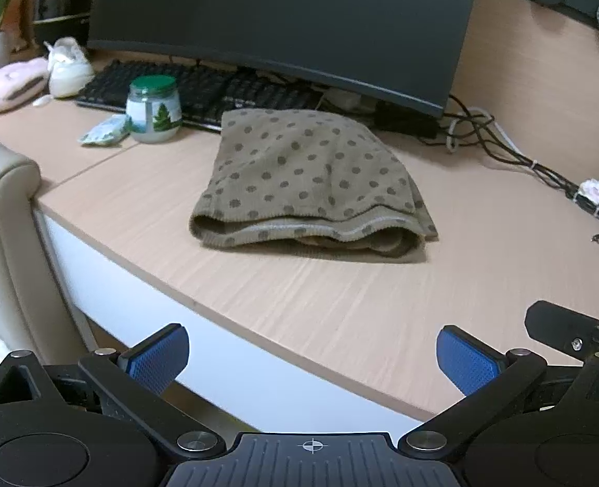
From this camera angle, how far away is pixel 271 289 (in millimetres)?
325

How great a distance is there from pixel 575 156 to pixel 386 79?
1.327ft

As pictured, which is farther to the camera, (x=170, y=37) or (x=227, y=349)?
(x=170, y=37)

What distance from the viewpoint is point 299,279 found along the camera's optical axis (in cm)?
33.6

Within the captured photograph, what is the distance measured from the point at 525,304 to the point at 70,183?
0.525m

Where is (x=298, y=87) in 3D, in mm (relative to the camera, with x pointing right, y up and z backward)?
(-4, 246, -578)

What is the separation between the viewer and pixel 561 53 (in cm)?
49.5

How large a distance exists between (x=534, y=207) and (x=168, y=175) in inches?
20.25

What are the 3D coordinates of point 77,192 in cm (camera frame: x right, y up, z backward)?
(-25.8, 5.7, -39.3)

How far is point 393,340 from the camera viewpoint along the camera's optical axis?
0.969 ft

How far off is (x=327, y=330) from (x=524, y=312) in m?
0.202

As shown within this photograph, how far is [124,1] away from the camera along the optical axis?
0.582m

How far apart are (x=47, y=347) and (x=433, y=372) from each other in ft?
1.651

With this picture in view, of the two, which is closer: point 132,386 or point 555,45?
point 132,386

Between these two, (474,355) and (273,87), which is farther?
(273,87)

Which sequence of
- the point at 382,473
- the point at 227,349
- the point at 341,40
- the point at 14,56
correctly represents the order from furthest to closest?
the point at 14,56, the point at 341,40, the point at 227,349, the point at 382,473

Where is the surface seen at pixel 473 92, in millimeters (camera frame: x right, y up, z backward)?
(310, 271, -607)

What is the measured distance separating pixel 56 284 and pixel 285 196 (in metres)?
0.350

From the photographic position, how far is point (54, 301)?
0.458 m

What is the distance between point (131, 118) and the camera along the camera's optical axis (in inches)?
18.89

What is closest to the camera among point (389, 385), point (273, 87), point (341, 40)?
point (389, 385)

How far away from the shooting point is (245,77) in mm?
589

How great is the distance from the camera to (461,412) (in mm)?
68
